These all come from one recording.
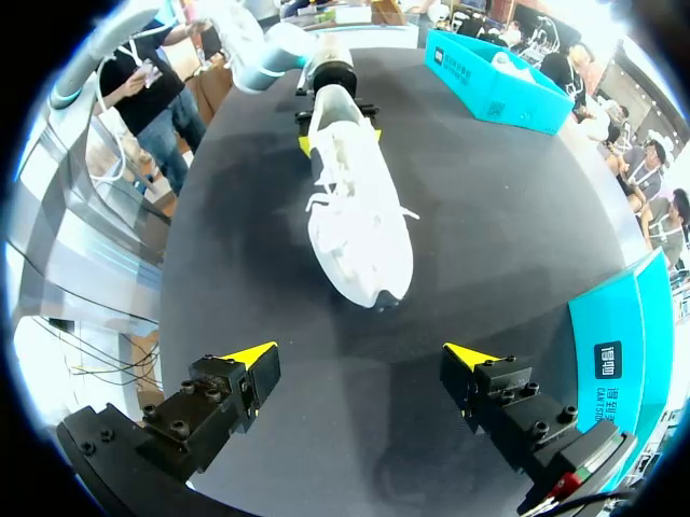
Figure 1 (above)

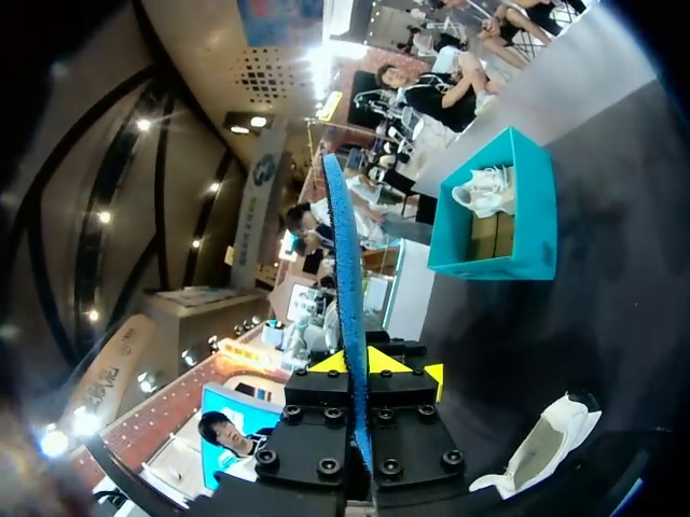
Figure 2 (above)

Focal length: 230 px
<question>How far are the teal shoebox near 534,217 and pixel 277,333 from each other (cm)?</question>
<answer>Roughly 209.8 centimeters in a straight line.</answer>
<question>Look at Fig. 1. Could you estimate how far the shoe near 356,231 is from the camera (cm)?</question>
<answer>21.5 centimeters, roughly.</answer>
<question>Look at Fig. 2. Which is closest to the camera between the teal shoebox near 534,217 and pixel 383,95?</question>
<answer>That would be the teal shoebox near 534,217.</answer>
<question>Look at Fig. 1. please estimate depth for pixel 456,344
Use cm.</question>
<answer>23.6 centimeters.</answer>
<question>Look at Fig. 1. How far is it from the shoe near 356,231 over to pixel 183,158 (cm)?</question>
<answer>My estimate is 114.2 centimeters.</answer>
